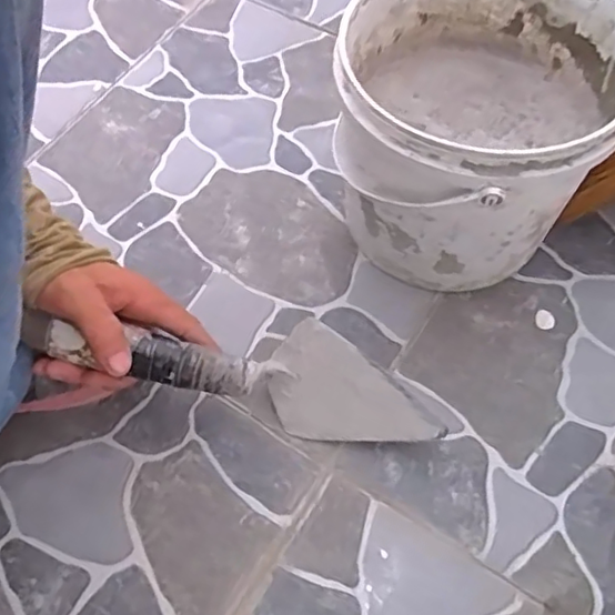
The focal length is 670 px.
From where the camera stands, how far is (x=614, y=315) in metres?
0.57

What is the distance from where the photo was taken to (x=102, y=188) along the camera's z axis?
0.62 m

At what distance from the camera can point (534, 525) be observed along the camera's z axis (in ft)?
1.58

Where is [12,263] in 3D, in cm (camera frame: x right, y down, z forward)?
(-13.8, -2.1, 30.2)

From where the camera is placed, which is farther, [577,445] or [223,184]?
[223,184]

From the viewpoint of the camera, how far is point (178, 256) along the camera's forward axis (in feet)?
1.93

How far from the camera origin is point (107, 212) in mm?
611

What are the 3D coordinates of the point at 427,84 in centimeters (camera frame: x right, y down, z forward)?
(9.9, -18.5, 55.7)

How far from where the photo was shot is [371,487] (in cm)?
49.2

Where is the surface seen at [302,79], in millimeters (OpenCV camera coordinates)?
(-6, -242, 701)

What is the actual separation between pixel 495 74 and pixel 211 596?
458 mm

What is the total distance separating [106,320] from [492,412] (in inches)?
11.59

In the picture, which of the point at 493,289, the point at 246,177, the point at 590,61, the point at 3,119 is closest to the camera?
the point at 3,119

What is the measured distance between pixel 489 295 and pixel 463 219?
0.402ft

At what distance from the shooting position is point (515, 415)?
52.0 cm

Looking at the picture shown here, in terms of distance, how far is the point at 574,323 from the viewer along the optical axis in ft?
1.83

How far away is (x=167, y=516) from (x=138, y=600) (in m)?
0.06

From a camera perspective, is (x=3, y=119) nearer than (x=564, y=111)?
Yes

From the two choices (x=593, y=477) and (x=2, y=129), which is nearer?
(x=2, y=129)

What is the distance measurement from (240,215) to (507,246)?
0.774 feet

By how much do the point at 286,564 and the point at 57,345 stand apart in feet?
0.72

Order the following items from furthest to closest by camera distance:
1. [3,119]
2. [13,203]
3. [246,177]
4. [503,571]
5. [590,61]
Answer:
[246,177] > [590,61] > [503,571] > [13,203] > [3,119]

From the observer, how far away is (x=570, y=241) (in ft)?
1.96
